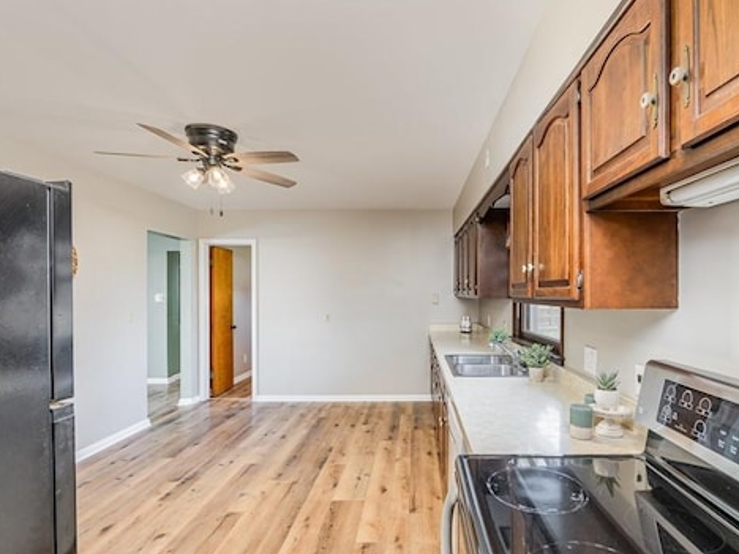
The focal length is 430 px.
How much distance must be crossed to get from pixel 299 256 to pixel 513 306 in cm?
309

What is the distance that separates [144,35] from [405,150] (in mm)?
1782

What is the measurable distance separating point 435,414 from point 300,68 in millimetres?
3177

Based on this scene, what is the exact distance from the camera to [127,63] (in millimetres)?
2179

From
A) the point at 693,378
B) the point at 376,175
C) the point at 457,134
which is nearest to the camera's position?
the point at 693,378

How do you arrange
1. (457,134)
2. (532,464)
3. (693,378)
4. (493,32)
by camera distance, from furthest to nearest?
(457,134) > (493,32) > (532,464) > (693,378)

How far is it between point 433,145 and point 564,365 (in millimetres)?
1828

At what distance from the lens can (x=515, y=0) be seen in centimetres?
160

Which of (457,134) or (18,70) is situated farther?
(457,134)

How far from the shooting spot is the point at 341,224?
5597 millimetres

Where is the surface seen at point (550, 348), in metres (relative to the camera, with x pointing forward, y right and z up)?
(2.28, 1.02, -0.40)

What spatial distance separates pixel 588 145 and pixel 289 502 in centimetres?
278

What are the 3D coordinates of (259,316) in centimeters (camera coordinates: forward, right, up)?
(568, -136, -52)

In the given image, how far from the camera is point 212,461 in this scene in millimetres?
3666

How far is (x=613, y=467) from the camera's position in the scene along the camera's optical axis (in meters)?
1.09

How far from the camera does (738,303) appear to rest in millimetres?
946

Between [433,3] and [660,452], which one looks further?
[433,3]

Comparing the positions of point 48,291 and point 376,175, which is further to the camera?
point 376,175

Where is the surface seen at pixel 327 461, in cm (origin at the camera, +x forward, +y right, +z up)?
(354, -32, -153)

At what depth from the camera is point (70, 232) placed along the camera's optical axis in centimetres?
153

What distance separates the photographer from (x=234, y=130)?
9.59 feet

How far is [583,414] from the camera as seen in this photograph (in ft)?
4.37

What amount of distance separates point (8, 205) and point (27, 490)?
0.80m
